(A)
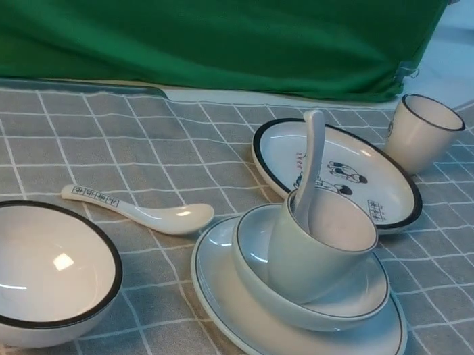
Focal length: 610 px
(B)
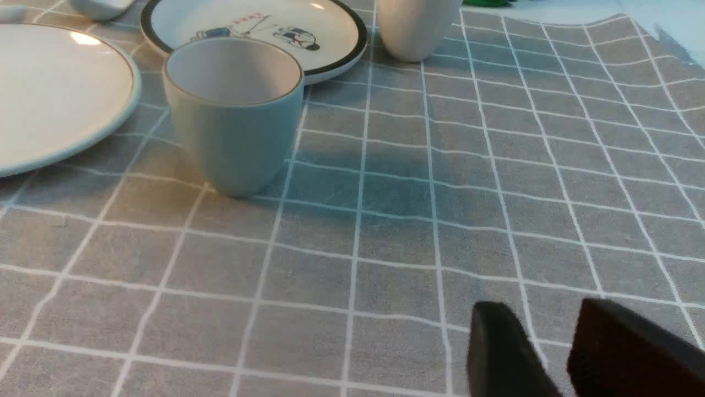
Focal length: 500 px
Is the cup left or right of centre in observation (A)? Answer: right
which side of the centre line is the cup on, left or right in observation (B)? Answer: left
